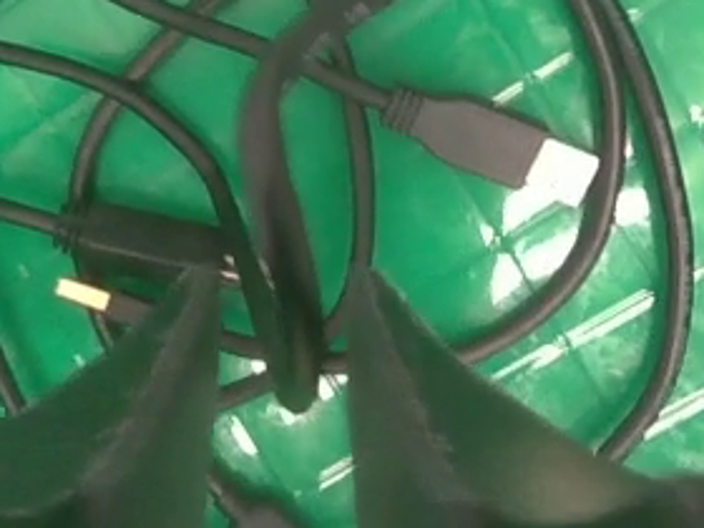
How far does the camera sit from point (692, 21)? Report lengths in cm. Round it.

22 cm

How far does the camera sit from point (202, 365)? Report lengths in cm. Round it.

12 cm

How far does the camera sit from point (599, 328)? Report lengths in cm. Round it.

24 cm

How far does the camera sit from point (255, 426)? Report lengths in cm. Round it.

25 cm

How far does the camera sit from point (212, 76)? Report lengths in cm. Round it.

23 cm

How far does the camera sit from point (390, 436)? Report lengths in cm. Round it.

9 cm

